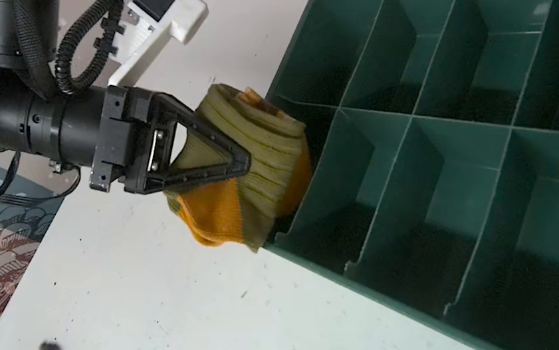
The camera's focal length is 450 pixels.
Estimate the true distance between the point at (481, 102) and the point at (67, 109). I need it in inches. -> 12.2 inches
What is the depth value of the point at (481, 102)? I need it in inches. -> 14.6 inches
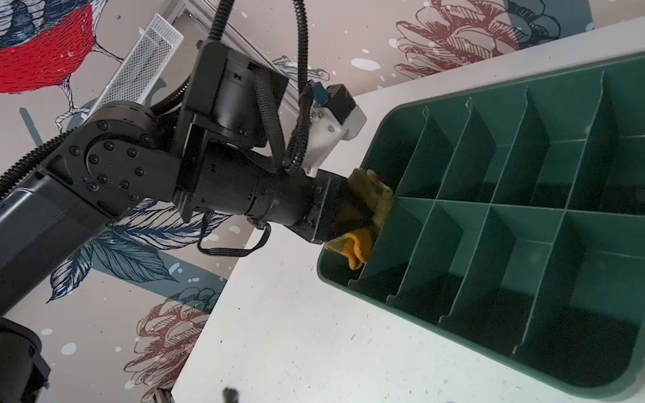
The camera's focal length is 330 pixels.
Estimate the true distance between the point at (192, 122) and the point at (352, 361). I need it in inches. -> 12.1 inches
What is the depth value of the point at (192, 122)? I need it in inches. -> 10.5 inches
